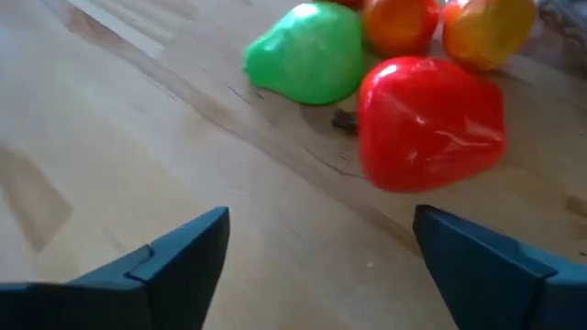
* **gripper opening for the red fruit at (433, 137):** 5 centimeters
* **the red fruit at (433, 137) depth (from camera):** 10 centimeters
